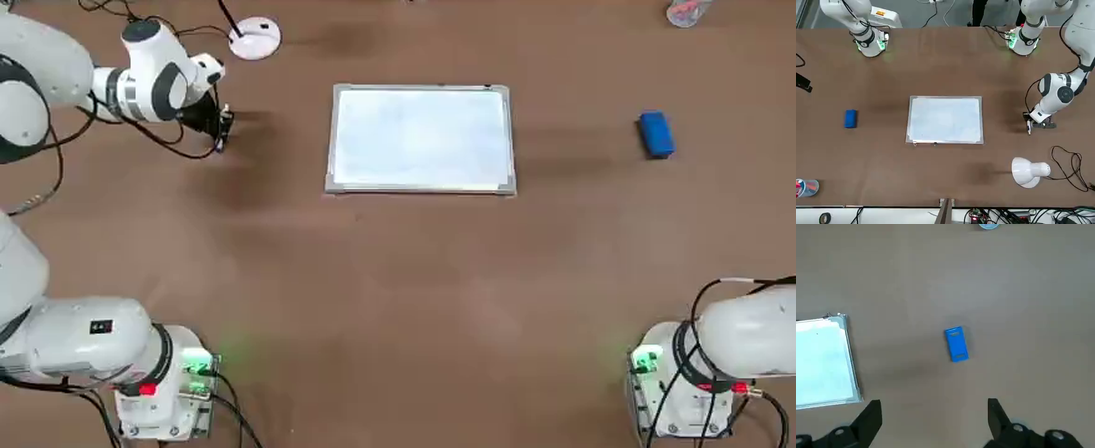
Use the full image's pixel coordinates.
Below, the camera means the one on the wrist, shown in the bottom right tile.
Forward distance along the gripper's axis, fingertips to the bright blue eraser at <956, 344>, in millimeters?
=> 419 mm along the approach axis.
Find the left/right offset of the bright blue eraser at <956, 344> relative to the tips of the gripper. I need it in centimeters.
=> Estimate: 4.0 cm right.
